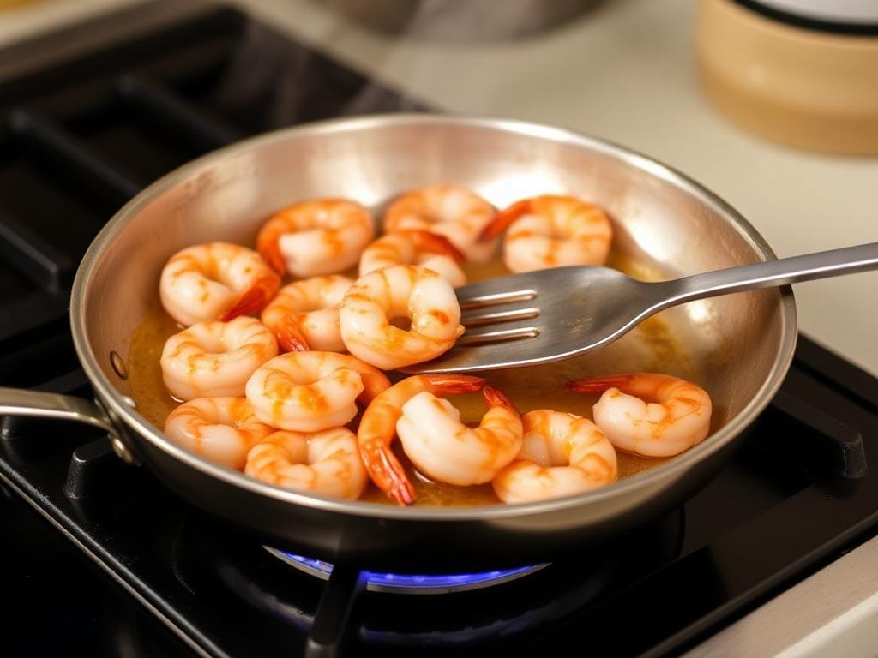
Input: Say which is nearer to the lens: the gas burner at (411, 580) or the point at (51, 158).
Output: The gas burner at (411, 580) is nearer.
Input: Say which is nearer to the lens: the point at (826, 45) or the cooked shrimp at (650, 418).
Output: The cooked shrimp at (650, 418) is nearer.
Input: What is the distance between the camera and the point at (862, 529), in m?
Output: Depth: 0.657 m.
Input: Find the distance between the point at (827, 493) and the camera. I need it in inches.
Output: Estimated at 26.4 in.
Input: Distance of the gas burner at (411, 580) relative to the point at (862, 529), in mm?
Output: 166 mm
